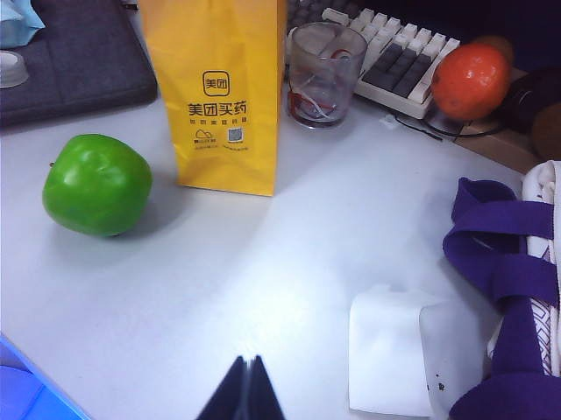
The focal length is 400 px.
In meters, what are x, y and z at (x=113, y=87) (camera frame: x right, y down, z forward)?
(-0.188, -0.133, 0.438)

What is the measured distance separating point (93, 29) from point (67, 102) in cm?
14.8

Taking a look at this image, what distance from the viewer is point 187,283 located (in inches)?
12.63

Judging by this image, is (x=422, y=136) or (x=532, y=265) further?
(x=422, y=136)

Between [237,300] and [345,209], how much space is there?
0.464ft

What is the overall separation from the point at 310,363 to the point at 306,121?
0.27 meters

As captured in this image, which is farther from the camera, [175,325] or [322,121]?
[322,121]

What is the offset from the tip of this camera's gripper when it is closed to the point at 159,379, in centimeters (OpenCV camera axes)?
(-7.7, 7.9, 17.8)

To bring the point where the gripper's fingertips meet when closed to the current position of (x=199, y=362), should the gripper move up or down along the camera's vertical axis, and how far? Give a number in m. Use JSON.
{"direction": "down", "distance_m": 0.072}

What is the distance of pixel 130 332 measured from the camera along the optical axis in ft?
0.96

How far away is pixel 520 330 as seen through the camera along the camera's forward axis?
270 mm

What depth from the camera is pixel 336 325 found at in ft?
1.02

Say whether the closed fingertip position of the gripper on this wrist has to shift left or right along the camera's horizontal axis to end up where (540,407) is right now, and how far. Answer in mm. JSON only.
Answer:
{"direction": "right", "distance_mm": 157}

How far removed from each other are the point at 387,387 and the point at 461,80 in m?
0.31

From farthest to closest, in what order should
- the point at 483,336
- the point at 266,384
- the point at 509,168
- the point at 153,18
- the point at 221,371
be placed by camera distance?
the point at 509,168 → the point at 483,336 → the point at 221,371 → the point at 153,18 → the point at 266,384

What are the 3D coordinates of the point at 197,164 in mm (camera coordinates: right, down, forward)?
(-78, -39, 356)

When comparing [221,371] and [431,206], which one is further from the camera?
[431,206]

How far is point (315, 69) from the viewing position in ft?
1.33

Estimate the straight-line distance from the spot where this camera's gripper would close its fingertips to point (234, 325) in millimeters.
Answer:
215

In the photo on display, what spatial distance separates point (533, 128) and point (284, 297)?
11.91 inches

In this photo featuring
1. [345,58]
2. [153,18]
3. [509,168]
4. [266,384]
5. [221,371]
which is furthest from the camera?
[509,168]

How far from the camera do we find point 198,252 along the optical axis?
0.34 m

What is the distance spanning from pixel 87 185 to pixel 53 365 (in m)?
0.13

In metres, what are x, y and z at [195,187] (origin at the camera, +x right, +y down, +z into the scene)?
(-0.088, -0.021, 0.387)

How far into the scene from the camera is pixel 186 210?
0.37 m

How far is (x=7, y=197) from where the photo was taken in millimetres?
359

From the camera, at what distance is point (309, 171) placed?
419mm
